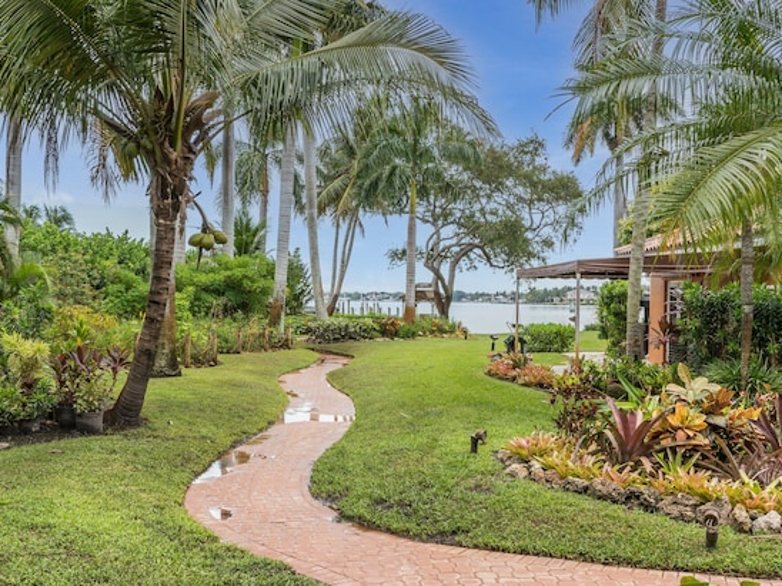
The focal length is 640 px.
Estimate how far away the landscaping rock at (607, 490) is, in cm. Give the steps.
Endpoints: (588, 485), (626, 496)
Real span ≈ 36.3 cm
Span in pixels = √((626 - 588)² + (496 - 485)²) = 40 px
Depth = focal length × real span / span in pixels = 640 × 36.3 / 40 = 580.8 cm
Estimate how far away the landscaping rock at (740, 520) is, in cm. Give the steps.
Endpoints: (740, 504), (740, 532)
Real span ≈ 23.3 cm
Span in pixels = 532 - 504 = 28 px
Depth = focal length × real span / span in pixels = 640 × 23.3 / 28 = 532.6 cm
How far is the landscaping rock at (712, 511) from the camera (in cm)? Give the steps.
Endpoints: (696, 510), (732, 510)
Real span ≈ 30.6 cm
Span in pixels = 732 - 696 = 36 px
Depth = focal length × real span / span in pixels = 640 × 30.6 / 36 = 544.0 cm
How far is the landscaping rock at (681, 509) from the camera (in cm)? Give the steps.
Endpoints: (656, 505), (696, 517)
Real span ≈ 36.3 cm
Span in pixels = √((696 - 656)² + (517 - 505)²) = 42 px
Depth = focal length × real span / span in pixels = 640 × 36.3 / 42 = 553.1 cm
